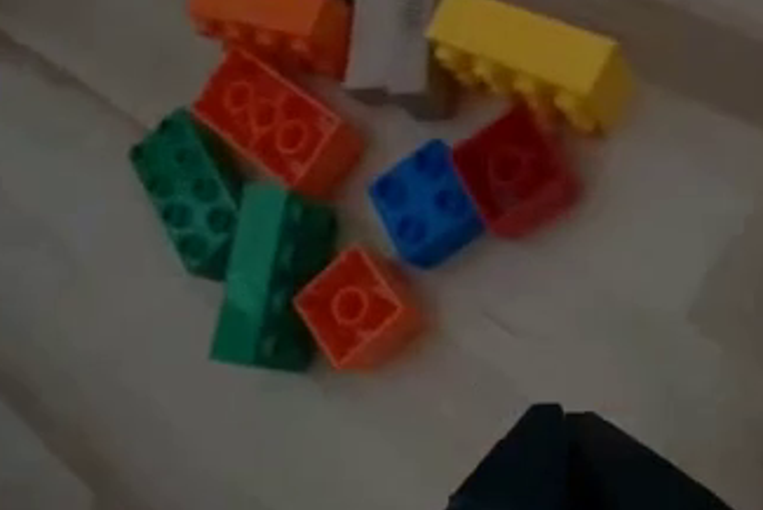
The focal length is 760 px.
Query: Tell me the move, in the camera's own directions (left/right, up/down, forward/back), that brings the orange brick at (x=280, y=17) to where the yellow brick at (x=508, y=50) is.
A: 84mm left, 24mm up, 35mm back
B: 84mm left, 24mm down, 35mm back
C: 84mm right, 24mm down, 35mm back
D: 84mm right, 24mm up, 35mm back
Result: C
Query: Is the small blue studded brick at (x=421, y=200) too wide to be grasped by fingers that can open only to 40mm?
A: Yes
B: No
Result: B
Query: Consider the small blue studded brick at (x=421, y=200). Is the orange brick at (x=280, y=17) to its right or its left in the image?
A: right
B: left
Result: B
